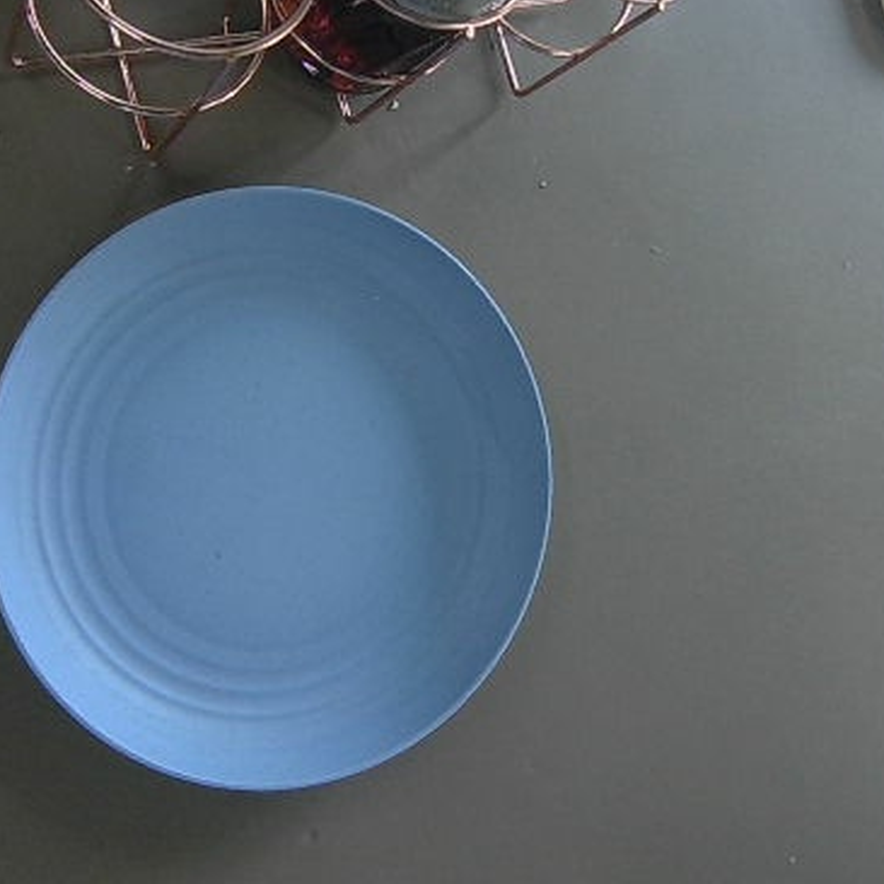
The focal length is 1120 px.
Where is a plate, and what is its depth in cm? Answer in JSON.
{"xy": [266, 474], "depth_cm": 44.6}
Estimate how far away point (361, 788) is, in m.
0.446
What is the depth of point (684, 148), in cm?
56.7
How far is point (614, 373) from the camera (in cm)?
52.8
